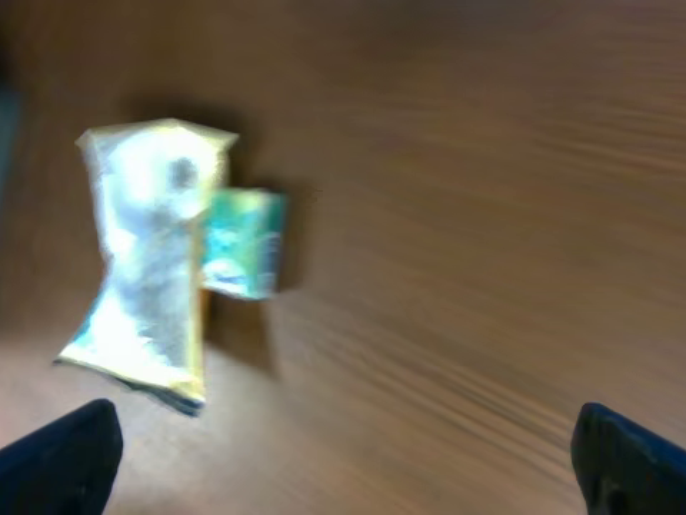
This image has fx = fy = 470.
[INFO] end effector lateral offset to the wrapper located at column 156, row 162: left 14.6 cm
